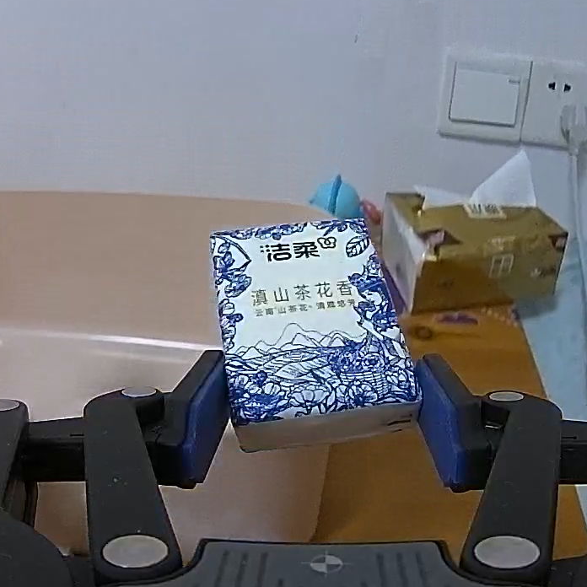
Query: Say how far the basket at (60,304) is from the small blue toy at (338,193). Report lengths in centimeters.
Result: 25.1 centimeters
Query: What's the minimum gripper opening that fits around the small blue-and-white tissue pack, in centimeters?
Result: 4.0 centimeters
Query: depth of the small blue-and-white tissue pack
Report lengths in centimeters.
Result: 14.1 centimeters
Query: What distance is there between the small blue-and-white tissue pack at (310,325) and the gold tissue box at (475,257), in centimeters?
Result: 35.2 centimeters
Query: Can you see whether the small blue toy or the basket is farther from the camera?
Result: The small blue toy
